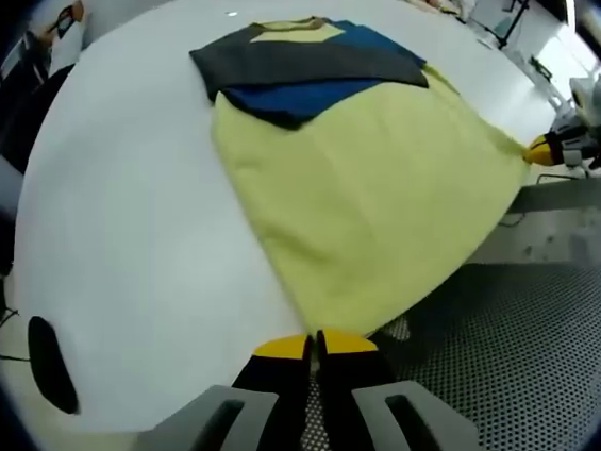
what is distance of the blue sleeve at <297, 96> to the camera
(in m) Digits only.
0.194
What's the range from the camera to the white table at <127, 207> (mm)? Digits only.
149
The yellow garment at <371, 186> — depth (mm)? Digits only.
170
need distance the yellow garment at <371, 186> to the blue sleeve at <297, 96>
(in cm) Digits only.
11.5
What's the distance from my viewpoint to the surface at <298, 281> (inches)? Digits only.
5.6
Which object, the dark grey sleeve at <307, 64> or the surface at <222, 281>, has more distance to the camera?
dark grey sleeve at <307, 64>
